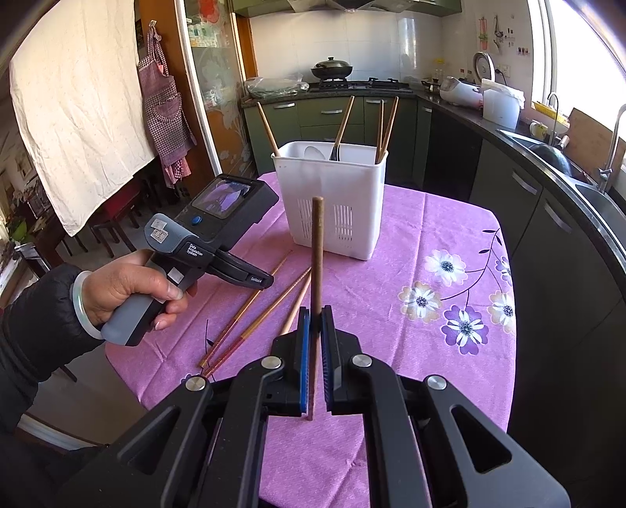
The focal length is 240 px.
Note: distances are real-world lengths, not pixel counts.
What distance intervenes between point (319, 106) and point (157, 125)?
1067 millimetres

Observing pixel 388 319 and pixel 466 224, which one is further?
pixel 466 224

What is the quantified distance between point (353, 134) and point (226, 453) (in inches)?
72.79

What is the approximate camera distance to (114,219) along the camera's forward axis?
1304 mm

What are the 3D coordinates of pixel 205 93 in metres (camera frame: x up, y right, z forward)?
(0.949, -0.604, 1.051)

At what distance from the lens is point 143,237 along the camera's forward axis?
1749 mm

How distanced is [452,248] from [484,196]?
2.231 ft

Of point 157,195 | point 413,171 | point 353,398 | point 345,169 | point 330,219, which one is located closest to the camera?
point 353,398

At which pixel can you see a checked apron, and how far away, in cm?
(164, 105), 90.7 cm

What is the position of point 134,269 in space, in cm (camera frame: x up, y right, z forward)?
(-1.0, -15.0, 16.5)

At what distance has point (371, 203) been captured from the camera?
0.911 feet

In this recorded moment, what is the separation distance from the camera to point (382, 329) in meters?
0.275

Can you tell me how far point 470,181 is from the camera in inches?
34.65

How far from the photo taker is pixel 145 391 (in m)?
0.230

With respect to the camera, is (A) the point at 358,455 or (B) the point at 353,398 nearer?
(B) the point at 353,398

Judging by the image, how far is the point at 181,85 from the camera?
0.882 m

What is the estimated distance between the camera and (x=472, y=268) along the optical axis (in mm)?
319

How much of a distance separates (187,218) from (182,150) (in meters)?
1.241

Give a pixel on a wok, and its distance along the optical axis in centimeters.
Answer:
[331,67], 132.5 centimeters
